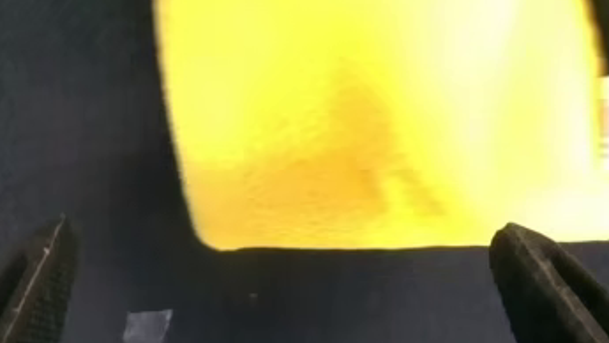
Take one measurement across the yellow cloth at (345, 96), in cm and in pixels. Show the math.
Physical span ≈ 12.8 cm
Edge pixels: (166, 96), (597, 96)
Span in pixels = 597 − 166 = 431 px
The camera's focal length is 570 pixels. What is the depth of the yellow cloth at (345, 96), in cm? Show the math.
Distance = focal length × physical span ÷ span in pixels = 570 × 12.8 ÷ 431 = 16.9 cm
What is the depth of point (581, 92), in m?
0.169
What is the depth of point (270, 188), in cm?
17.7
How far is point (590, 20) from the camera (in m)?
0.162
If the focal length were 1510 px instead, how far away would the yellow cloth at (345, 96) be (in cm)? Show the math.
Distance = focal length × physical span ÷ span in pixels = 1510 × 12.8 ÷ 431 = 44.8 cm
